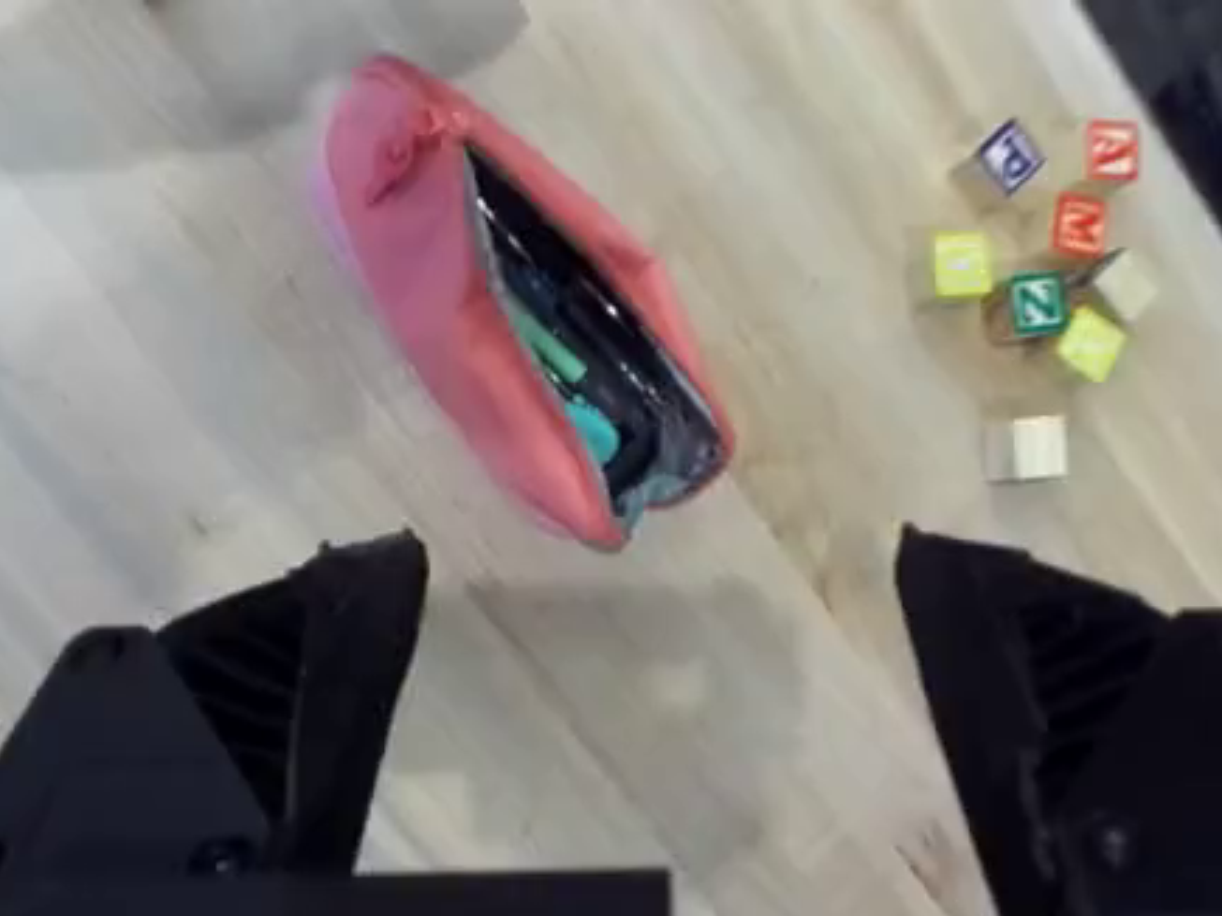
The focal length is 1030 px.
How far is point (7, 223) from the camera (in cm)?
44.3
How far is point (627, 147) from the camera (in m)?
0.504
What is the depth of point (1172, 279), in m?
0.572
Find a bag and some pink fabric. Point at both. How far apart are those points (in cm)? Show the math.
Bag: pixel (504, 321), depth ≈ 41.0 cm
Pink fabric: pixel (403, 130), depth ≈ 39.2 cm
Offset in the image plane ≈ 7.9 cm
Depth offset = 41.0 − 39.2 = 1.8 cm
Distance = √(offset in the image plane² + depth offset²) = √(7.9² + 1.8²) = 8.1 cm
